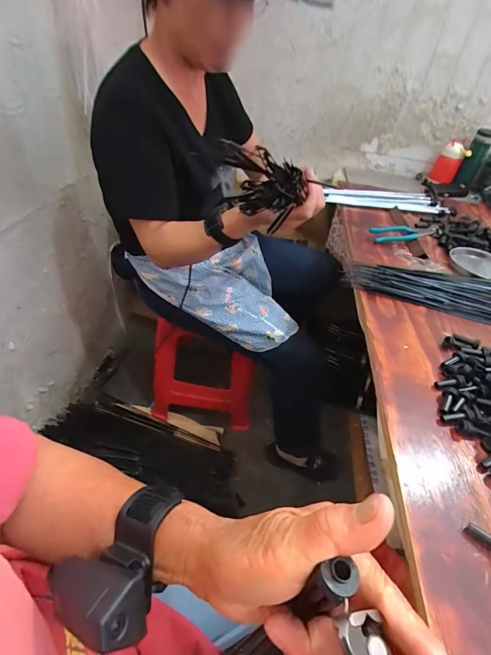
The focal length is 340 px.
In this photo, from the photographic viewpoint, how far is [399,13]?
930mm

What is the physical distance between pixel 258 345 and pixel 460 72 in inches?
40.04

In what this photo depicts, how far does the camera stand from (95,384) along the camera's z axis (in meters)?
1.349

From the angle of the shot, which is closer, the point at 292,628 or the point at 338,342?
the point at 292,628

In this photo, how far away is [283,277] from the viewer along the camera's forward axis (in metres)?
0.985

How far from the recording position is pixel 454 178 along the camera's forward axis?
109.3 centimetres

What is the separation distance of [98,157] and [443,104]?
3.513 ft

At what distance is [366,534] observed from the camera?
6.19 inches

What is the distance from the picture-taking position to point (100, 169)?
98.4cm

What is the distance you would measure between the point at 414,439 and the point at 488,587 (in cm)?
14.4

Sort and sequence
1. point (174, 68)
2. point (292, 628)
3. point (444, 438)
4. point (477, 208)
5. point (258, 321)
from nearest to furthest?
point (292, 628), point (444, 438), point (174, 68), point (258, 321), point (477, 208)

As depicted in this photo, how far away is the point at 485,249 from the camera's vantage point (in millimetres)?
770

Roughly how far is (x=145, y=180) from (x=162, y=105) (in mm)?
289

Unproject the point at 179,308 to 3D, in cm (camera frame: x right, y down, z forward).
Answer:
(-16.6, -4.8, 84.6)

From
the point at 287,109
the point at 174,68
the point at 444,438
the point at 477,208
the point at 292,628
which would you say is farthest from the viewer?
the point at 287,109

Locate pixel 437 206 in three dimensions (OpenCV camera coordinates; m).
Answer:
(0.541, -0.340, 0.948)

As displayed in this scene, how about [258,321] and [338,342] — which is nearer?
[258,321]

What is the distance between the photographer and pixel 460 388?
1.504ft

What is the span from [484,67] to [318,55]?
481 millimetres

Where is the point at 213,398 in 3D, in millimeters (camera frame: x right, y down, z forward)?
(-108, 239, 1136)

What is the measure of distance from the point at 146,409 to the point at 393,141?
4.171 ft

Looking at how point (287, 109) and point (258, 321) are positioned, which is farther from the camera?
point (287, 109)

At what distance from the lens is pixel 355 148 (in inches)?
47.71
